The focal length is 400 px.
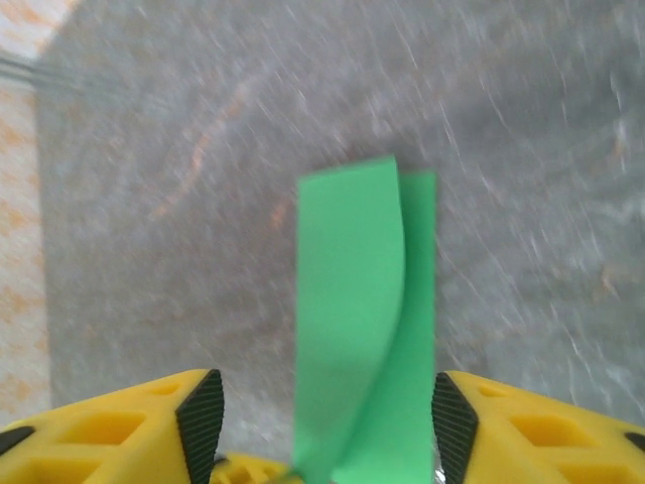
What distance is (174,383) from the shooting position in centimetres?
8.1

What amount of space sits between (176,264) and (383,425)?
0.774 ft

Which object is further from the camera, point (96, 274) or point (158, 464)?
point (96, 274)

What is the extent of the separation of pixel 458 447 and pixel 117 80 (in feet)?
1.636

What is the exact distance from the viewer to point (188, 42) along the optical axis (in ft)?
1.134

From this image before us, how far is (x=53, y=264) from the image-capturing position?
23.29 inches

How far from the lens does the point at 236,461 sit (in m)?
0.192

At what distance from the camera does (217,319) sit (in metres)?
0.325

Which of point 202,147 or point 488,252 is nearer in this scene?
point 488,252

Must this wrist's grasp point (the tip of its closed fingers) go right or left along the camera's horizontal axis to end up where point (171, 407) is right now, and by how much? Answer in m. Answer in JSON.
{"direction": "left", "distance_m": 0.028}

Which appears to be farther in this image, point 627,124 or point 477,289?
point 477,289

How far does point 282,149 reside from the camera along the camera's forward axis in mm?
273

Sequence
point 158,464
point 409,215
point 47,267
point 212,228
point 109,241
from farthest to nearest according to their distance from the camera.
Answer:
point 47,267 → point 109,241 → point 212,228 → point 409,215 → point 158,464

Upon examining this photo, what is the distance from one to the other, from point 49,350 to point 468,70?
700 millimetres

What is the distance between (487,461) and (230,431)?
0.978ft

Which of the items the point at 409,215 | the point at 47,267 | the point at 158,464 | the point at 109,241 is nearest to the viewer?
the point at 158,464

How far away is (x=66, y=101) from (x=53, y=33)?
118 millimetres

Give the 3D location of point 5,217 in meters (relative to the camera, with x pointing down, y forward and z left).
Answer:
(-0.036, 0.654, 0.538)

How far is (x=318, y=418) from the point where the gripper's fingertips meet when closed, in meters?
0.181

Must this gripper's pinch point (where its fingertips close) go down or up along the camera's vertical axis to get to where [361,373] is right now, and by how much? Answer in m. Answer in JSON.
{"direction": "down", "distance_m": 0.045}

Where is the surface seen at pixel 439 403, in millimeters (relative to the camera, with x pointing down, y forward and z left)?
(37, 88, -25)

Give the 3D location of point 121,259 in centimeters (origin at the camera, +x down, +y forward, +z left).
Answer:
(2.3, 43.9, 23.0)

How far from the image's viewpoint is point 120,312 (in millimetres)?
443

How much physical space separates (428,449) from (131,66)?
448 mm

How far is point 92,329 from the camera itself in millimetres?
496

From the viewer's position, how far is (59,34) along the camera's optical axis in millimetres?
558

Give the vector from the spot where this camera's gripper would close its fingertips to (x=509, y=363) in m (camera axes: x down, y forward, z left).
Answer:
(0.022, 0.087, -0.084)
